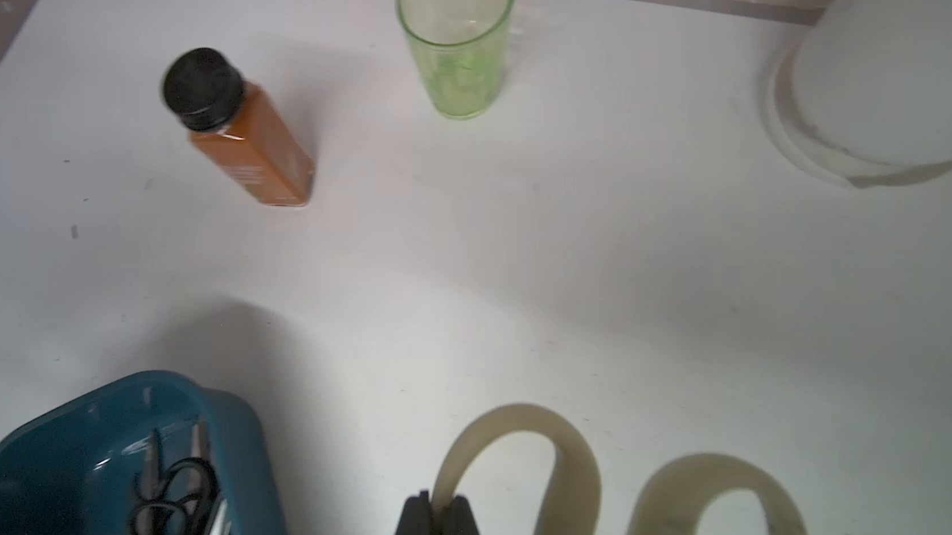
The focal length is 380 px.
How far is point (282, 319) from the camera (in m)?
0.28
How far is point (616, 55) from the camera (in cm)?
29.8
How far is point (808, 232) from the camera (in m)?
0.25
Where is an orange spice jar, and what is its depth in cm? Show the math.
Position in the image: (231, 118)
Endpoints: (214, 162), (269, 99)
Apparent size = sqrt((269 - 214)^2 + (162 - 99)^2) = 84 px
Physical size: about 5.1 cm
Distance = focal length * physical size / apparent size = 380 * 5.1 / 84 = 23.1 cm
